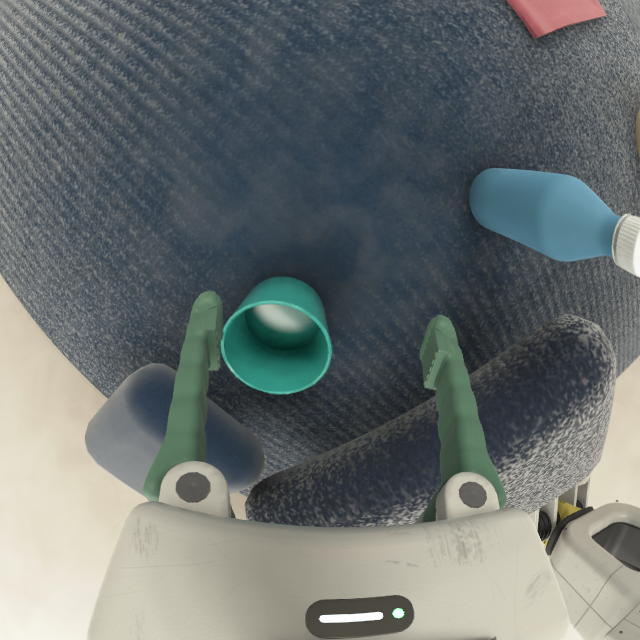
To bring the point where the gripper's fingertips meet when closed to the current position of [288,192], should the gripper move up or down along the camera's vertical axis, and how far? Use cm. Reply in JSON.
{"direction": "up", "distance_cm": 11.8}

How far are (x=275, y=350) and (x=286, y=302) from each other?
105 millimetres

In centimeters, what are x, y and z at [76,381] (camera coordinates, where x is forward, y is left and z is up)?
(119.9, 135.1, -34.1)

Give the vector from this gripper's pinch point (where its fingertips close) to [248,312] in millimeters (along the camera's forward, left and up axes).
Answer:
(113, 76, 11)

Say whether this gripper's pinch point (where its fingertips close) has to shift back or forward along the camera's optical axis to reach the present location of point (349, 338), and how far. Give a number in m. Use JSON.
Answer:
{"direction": "forward", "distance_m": 0.139}

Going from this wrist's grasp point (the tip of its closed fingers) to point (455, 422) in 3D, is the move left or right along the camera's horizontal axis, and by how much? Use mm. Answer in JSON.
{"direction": "right", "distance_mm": 49}

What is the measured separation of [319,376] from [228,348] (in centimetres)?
8.4

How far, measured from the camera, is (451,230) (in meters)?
0.258

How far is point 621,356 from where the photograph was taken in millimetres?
345

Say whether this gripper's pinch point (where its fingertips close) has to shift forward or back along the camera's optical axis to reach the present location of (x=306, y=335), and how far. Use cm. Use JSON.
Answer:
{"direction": "forward", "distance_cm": 12.6}

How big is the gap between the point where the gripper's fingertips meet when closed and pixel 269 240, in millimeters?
128

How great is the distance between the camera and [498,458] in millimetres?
184

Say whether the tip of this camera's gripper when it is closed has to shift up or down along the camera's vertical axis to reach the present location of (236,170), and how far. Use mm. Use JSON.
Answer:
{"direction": "up", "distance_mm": 138}

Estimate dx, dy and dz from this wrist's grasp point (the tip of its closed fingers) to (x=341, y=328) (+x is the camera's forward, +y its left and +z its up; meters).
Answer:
(0.133, -0.019, -0.006)

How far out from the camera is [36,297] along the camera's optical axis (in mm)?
285

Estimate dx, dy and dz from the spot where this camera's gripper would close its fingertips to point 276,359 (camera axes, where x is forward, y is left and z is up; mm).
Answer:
(121, 49, -37)

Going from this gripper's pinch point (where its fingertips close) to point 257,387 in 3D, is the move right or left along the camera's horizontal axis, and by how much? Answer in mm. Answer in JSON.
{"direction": "left", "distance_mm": 61}

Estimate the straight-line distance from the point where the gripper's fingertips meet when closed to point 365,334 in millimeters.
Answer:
144

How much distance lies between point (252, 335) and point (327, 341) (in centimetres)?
10.3

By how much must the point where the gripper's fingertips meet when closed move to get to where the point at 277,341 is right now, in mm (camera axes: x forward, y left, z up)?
(129, 48, -19)
